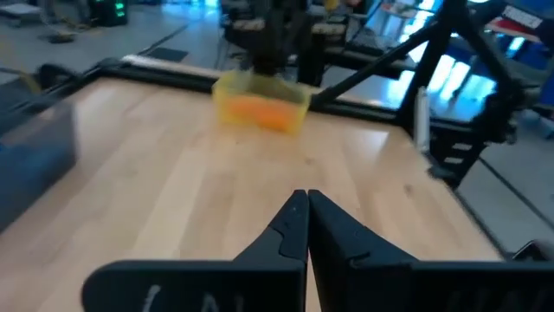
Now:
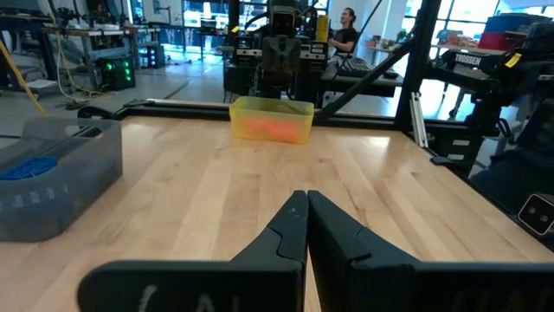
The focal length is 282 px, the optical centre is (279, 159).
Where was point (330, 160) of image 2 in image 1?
[318, 161]
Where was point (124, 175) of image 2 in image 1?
[81, 161]
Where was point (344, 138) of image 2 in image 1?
[338, 131]
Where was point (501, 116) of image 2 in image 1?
[511, 122]
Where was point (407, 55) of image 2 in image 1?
[423, 43]
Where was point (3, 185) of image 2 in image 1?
out of view
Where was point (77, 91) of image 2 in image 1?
[62, 22]
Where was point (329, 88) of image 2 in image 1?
[335, 63]
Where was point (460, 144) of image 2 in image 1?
[461, 148]
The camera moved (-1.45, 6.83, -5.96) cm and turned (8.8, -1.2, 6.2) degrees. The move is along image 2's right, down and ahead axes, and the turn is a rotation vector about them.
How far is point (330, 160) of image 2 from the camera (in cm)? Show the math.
Match in image 1: (318, 161)
Lens distortion: small
Without the rotation = (318, 161) rotated by (-8.8, 1.2, -6.2) degrees = (327, 200)
Shift in y = 200 − 160 = 40 px
Pixels from centre = 200 − 159 = 41 px
Depth = (focal length × move down − pixels from centre × move ahead) / shift = (282 × 6.83 − 41 × (-5.96)) / 40 = (1926.06 − (-244.36)) / 40 = 2170.42 / 40 = 54.3 cm
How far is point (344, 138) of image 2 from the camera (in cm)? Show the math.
Match in image 1: (338, 131)
Lens distortion: small
Without the rotation = (338, 131) rotated by (-8.8, 1.2, -6.2) degrees = (343, 168)
Shift in y = 168 − 138 = 30 px
Pixels from centre = 168 − 159 = 9 px
Depth = (focal length × move down − pixels from centre × move ahead) / shift = (282 × 6.83 − 9 × (-5.96)) / 30 = (1926.06 − (-53.64)) / 30 = 1979.7 / 30 = 66.0 cm
